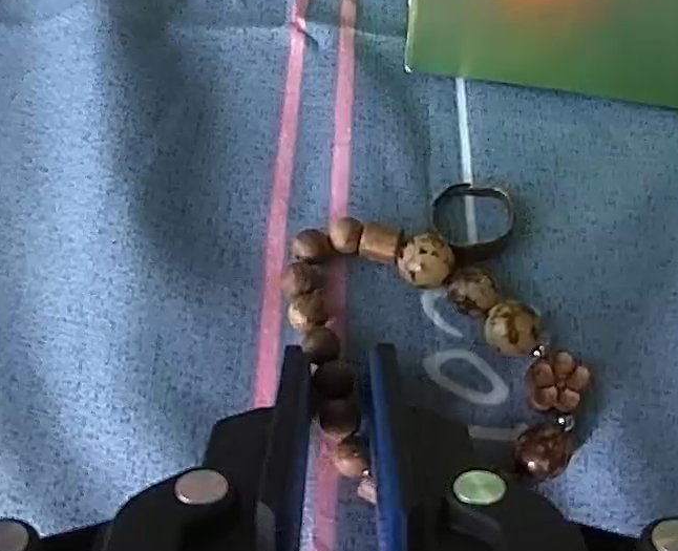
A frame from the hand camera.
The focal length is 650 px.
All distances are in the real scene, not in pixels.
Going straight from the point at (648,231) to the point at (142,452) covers 12.6 cm.
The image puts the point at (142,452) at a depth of 12.7 cm.
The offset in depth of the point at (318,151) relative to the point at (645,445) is 3.4 cm.
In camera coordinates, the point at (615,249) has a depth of 14.3 cm.
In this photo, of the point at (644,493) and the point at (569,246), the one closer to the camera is the point at (644,493).
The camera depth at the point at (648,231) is 14.4 cm.
